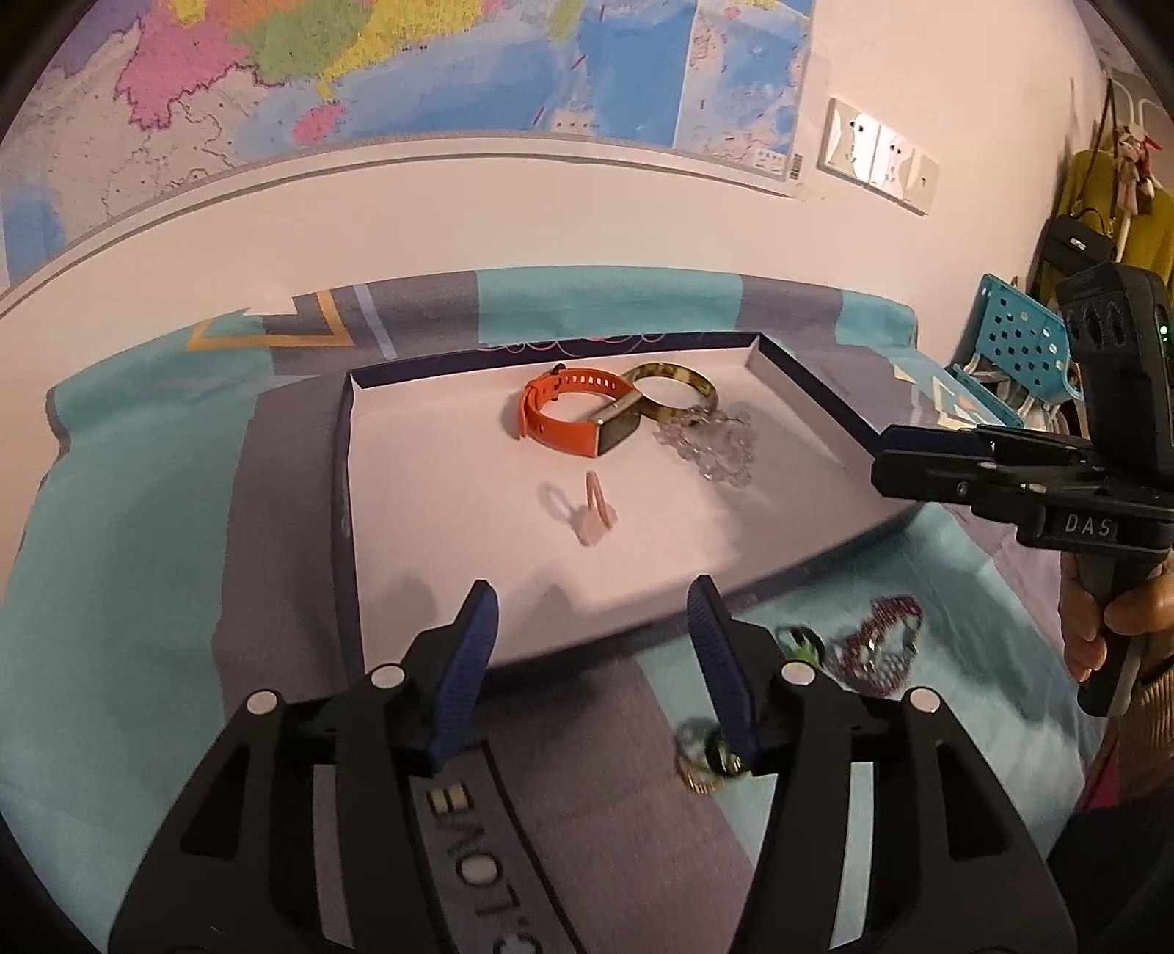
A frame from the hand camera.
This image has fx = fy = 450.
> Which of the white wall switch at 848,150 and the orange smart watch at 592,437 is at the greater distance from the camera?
white wall switch
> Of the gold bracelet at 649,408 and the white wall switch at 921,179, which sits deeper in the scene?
white wall switch
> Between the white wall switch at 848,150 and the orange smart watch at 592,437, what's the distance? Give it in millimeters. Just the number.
444
